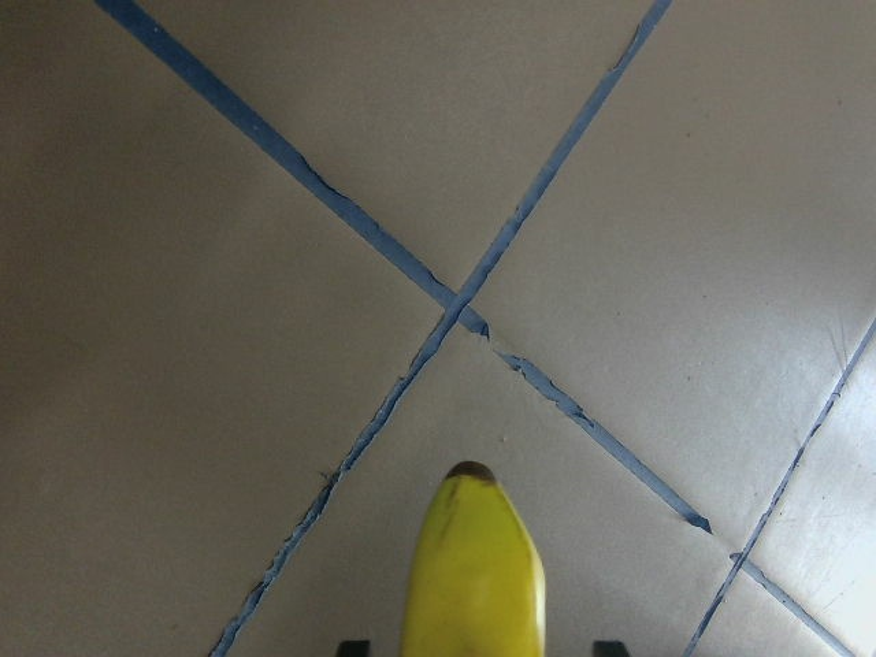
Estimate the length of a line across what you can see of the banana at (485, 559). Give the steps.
Real span ≈ 3.2 cm
Endpoints: (414, 559), (539, 559)
Span in the image = 539 − 414 = 125 px
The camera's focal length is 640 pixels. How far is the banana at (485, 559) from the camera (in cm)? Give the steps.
Depth = focal length × real span ÷ span in the image = 640 × 3.2 ÷ 125 = 16.4 cm
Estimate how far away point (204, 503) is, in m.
0.293
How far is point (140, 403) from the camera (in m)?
0.269
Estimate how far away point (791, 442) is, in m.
0.558
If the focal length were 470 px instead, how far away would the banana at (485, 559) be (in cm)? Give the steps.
Depth = focal length × real span ÷ span in the image = 470 × 3.2 ÷ 125 = 12.0 cm
